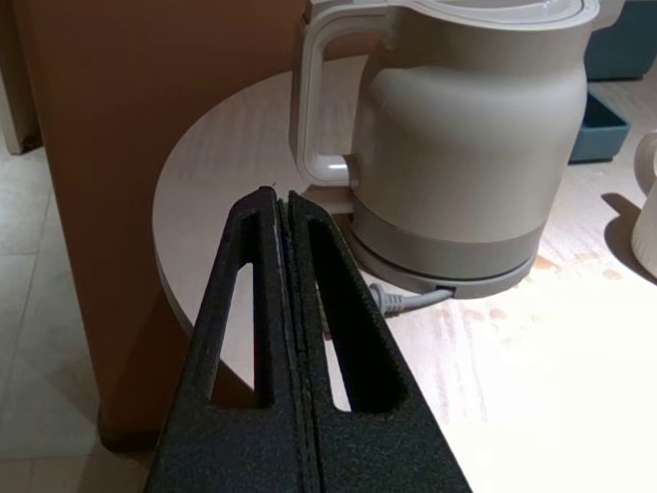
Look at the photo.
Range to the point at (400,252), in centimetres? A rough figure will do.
From where the picture was taken, the point at (400,252) is about 45 cm away.

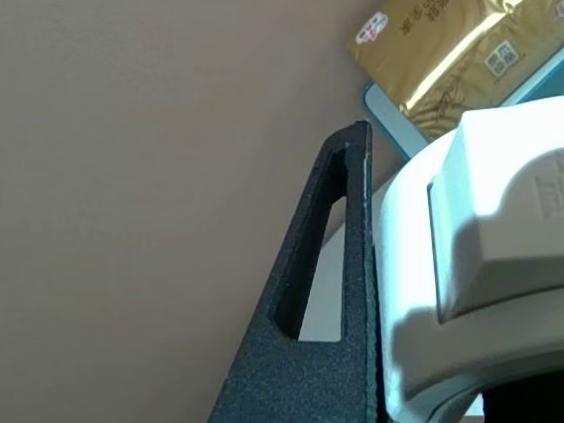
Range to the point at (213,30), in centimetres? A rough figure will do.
From where the picture was taken, the point at (213,30) is about 43 cm away.

